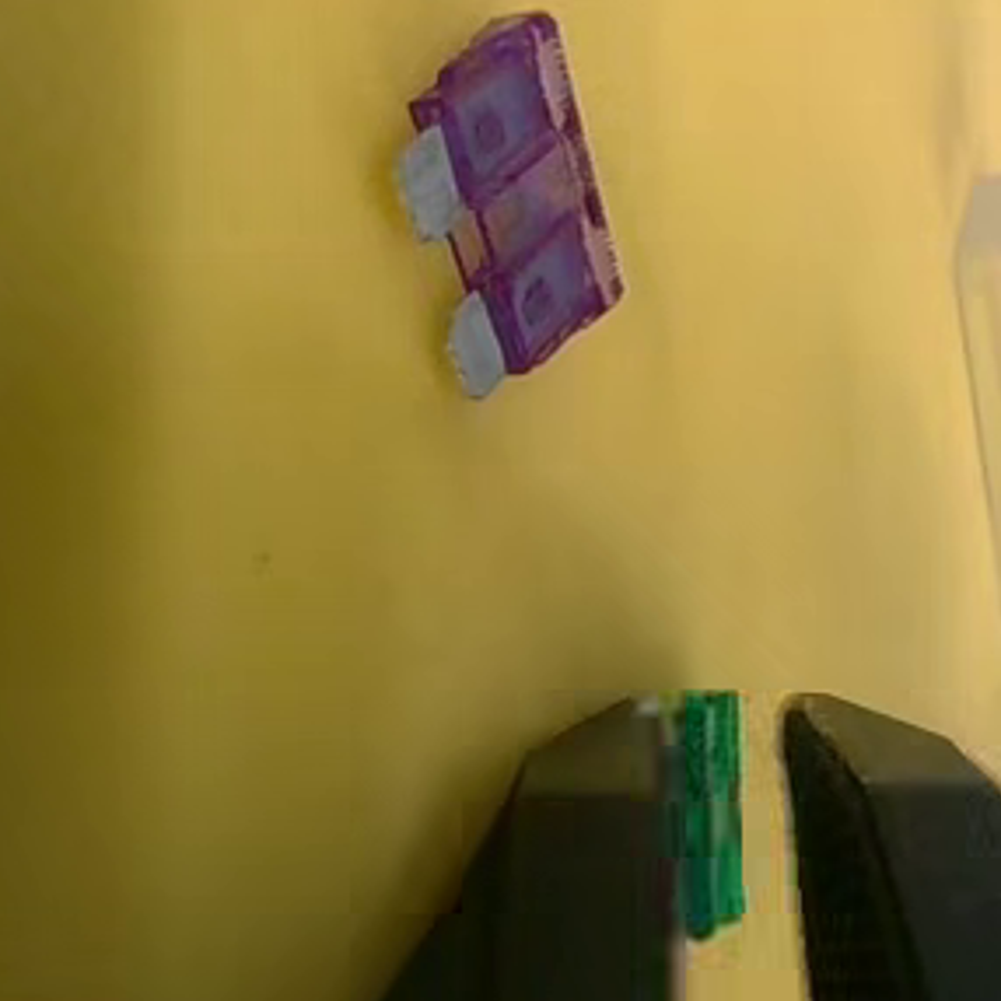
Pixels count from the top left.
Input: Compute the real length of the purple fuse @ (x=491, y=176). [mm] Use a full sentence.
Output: At full length, the purple fuse @ (x=491, y=176) measures close to 20 mm.
